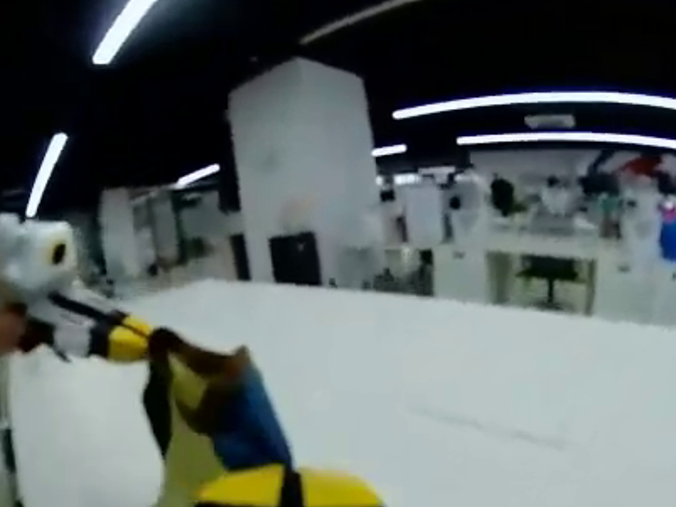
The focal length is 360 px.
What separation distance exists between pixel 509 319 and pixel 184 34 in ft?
10.316

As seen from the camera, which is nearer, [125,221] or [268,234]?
[268,234]

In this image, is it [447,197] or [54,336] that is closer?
[54,336]

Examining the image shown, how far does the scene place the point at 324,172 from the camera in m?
3.191

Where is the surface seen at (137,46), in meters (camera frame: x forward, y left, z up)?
(2.365, 1.638, 1.922)

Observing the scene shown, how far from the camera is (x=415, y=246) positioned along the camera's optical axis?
262.7 cm

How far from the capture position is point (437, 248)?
244.6 cm

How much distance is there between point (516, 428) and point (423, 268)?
3015 mm

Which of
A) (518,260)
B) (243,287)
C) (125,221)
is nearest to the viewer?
(243,287)

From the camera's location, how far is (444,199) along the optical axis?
254.7cm

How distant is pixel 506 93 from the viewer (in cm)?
413.8

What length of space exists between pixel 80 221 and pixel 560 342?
5974 mm

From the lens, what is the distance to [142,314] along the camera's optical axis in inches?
49.22

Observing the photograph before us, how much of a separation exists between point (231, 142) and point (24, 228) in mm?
3577

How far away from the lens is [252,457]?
120 millimetres

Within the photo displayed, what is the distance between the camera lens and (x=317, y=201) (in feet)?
10.280

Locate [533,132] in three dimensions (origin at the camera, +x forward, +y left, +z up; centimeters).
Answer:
(507.7, -332.2, 211.4)

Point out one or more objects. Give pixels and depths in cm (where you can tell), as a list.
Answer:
- white pillar (300,170): 308.2 cm
- garment (209,408)
